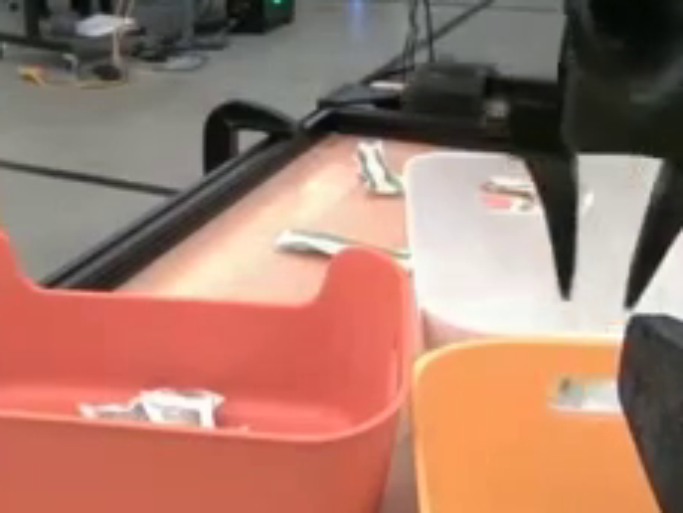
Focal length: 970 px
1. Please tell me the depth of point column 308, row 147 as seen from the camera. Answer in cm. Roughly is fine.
75 centimetres
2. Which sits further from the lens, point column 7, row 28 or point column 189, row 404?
point column 7, row 28
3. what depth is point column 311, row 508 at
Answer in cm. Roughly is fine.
29 centimetres
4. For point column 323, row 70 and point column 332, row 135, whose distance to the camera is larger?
point column 323, row 70
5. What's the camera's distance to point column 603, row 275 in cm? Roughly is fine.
50 centimetres
